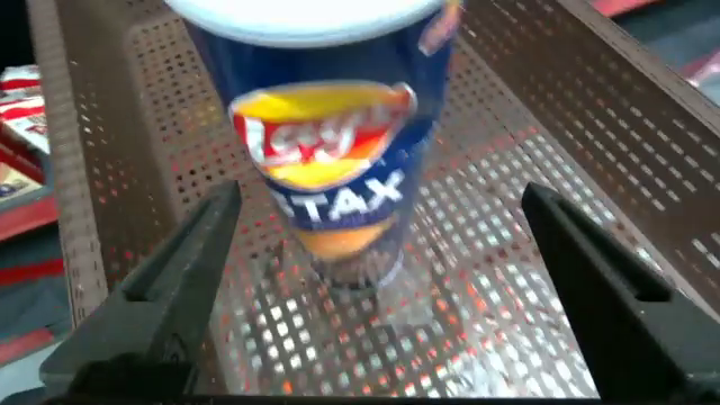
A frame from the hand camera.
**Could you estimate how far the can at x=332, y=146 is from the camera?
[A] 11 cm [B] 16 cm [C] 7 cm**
[A] 11 cm

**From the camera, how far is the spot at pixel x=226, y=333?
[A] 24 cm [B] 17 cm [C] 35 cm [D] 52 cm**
[A] 24 cm

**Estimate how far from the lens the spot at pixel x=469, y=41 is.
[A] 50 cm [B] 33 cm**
[B] 33 cm

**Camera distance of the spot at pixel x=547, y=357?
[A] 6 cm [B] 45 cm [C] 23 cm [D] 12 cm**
[C] 23 cm

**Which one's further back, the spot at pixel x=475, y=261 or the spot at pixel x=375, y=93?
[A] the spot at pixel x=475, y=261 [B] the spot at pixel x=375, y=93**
[A] the spot at pixel x=475, y=261

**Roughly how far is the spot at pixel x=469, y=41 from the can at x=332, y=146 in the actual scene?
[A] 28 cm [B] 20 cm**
[A] 28 cm

